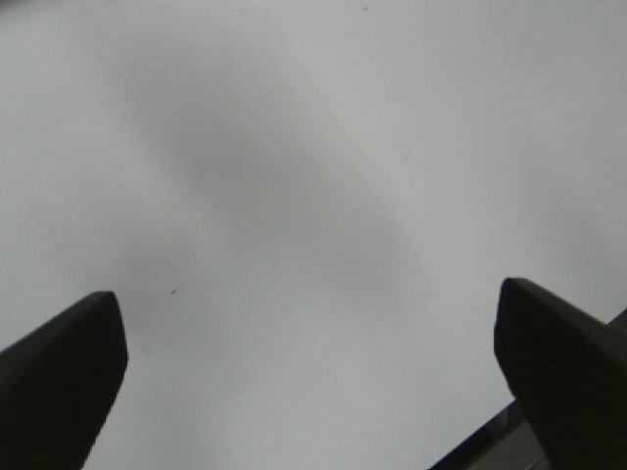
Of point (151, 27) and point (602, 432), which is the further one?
point (151, 27)

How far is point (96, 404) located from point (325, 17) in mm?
240

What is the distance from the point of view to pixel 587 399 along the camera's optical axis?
0.287 feet

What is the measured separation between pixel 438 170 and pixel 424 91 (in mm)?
48

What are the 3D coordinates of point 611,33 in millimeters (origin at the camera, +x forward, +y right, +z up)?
(319, 196, 118)

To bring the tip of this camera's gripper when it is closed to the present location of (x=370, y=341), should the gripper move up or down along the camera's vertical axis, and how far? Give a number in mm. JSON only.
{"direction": "down", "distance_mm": 38}

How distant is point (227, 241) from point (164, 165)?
0.168ft

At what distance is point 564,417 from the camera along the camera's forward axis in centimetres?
9.5

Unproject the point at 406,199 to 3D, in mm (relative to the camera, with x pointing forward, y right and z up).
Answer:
(278, 54, 8)

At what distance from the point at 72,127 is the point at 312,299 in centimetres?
15.1

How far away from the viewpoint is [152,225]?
24.9 cm

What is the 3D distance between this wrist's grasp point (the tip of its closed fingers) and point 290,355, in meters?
0.142

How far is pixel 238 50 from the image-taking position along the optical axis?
10.56 inches

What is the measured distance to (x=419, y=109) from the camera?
286mm

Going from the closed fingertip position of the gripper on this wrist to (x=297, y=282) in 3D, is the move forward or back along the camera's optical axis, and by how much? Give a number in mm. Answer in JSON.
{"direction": "forward", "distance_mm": 139}

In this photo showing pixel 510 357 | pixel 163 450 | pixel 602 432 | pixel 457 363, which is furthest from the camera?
pixel 457 363

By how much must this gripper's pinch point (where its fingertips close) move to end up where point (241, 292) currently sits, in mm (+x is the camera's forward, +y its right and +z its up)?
(133, -37, -10)

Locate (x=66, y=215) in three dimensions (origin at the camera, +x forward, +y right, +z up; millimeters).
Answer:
(241, -121, -1)

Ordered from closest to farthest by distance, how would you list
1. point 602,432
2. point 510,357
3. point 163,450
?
point 602,432 → point 510,357 → point 163,450

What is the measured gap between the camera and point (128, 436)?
0.776ft

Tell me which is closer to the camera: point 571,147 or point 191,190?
point 191,190

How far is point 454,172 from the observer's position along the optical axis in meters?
0.285

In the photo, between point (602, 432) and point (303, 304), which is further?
point (303, 304)

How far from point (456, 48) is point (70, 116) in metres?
0.221

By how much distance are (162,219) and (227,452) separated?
122 millimetres

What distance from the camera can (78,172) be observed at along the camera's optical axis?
245 mm

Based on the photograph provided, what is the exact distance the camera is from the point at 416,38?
291mm
